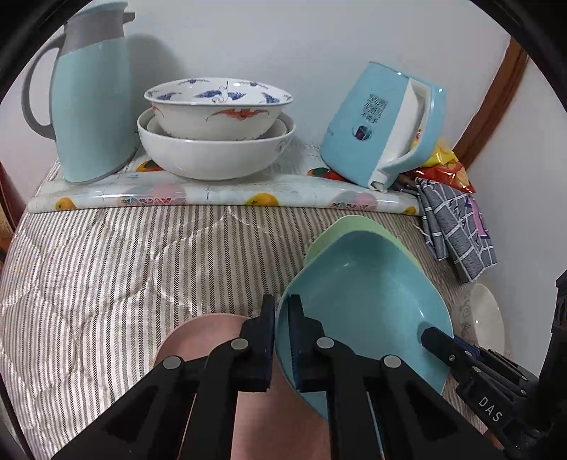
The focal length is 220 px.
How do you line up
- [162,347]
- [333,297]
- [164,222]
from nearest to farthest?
[162,347]
[333,297]
[164,222]

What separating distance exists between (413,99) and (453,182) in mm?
246

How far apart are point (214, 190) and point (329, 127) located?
22.3 cm

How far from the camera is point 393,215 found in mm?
318

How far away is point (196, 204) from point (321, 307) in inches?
6.54

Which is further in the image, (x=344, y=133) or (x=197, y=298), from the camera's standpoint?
(x=344, y=133)

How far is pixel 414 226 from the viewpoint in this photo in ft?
1.05

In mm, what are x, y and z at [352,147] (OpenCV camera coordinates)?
(106, -144, 285)

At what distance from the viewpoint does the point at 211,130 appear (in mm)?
175

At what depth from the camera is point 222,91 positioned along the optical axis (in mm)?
263

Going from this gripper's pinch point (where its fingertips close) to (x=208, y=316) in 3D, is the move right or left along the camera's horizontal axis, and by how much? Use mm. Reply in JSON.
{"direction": "left", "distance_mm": 49}

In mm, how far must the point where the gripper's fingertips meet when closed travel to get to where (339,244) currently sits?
60

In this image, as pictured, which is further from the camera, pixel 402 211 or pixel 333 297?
pixel 402 211

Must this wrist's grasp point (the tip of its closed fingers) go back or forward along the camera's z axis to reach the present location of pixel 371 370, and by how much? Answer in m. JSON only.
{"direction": "back", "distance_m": 0.062}

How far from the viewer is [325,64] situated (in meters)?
0.27

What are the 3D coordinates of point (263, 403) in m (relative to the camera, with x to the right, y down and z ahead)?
(-0.012, 0.116, 0.129)

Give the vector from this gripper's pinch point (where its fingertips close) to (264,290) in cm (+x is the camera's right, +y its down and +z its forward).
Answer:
(-1.4, 0.5, 6.2)

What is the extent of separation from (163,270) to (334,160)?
0.28 metres

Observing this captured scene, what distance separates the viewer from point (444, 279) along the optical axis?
10.72 inches

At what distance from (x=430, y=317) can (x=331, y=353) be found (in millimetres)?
142

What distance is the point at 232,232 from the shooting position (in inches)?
8.64

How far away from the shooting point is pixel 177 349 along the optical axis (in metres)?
0.12

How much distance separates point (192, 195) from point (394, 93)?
29.0 centimetres

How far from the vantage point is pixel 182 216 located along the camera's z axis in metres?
0.21

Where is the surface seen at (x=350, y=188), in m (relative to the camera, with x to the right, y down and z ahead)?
(0.096, -0.078, 0.278)

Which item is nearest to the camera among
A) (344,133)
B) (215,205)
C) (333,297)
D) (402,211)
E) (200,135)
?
(333,297)

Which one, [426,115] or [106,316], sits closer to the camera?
[106,316]
